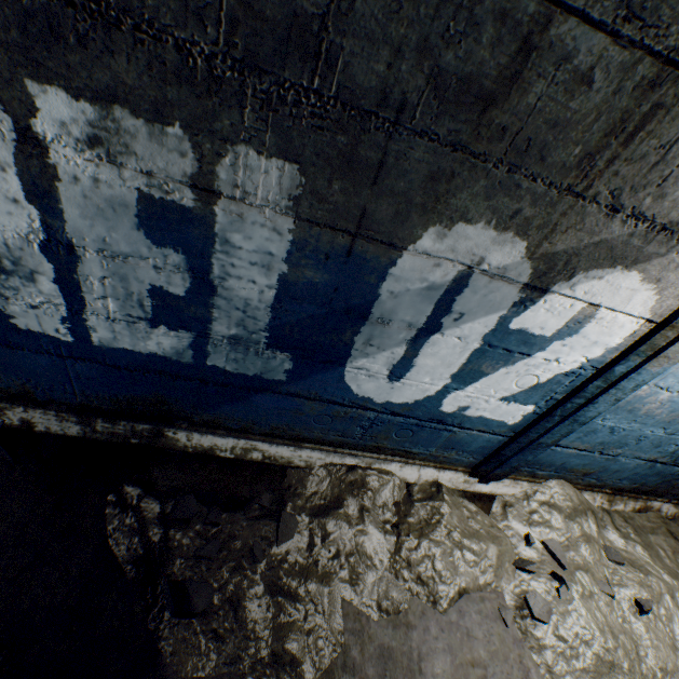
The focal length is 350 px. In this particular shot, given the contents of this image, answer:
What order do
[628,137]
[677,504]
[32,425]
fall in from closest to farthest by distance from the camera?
[628,137]
[32,425]
[677,504]

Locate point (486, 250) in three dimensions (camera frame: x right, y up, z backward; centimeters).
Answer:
(52, 31, -123)

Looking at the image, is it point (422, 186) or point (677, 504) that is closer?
point (422, 186)

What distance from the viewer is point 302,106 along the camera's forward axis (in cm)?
92

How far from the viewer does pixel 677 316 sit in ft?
4.61

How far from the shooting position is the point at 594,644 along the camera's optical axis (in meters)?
1.91

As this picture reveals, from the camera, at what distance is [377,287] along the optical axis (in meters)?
1.34

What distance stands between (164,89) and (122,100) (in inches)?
4.8

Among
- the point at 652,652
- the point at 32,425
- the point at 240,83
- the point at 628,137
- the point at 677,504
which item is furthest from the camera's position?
the point at 677,504

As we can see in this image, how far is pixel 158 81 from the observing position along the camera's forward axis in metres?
0.88

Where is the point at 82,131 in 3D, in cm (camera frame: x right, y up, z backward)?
(-72, 58, -96)

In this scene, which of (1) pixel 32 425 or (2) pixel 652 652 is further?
(2) pixel 652 652

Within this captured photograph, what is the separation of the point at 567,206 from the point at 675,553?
121 inches

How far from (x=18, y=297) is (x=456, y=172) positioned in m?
1.69

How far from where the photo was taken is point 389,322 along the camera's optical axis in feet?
4.80

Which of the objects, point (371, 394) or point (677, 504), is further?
point (677, 504)

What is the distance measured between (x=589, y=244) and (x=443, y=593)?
6.30 ft

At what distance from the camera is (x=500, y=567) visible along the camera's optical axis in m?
2.12

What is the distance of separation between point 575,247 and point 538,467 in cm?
180

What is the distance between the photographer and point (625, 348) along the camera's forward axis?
5.17 feet

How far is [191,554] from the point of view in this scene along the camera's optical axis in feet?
5.58

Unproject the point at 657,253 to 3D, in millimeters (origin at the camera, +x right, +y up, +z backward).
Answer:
(1137, 308, -1235)

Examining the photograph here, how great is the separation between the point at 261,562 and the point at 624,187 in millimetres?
2140
